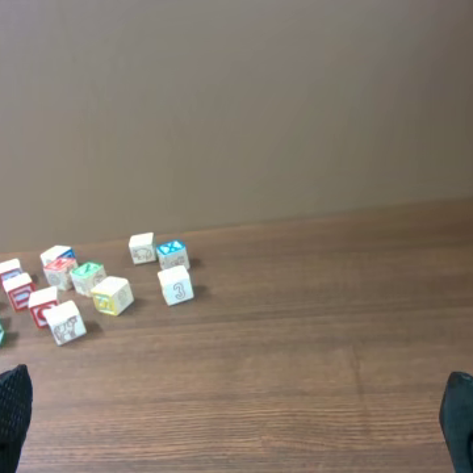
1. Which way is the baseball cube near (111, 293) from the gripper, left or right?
Left, no doubt.
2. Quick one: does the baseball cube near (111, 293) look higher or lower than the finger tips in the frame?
In the frame, the baseball cube near (111, 293) appears higher than the finger tips.
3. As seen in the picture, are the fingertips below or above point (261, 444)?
The fingertips appear above point (261, 444) in the picture.
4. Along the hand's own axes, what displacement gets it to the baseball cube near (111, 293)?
It's 13.7 centimeters to the left, 17.6 centimeters down and 31.9 centimeters forward in the gripper's frame.
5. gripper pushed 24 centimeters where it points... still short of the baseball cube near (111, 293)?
Yes.
